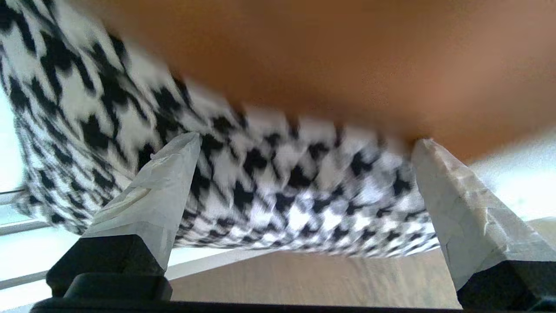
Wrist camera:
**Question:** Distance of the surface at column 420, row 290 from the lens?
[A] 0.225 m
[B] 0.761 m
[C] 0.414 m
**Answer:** C

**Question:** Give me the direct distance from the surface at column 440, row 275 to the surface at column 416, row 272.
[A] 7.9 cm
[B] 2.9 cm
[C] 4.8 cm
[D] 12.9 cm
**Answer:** C

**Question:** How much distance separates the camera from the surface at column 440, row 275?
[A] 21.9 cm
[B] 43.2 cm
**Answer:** B

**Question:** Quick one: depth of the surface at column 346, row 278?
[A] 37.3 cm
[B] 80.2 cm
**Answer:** A

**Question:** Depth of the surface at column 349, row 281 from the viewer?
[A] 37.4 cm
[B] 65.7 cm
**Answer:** A

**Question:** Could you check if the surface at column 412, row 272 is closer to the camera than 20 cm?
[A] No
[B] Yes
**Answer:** A

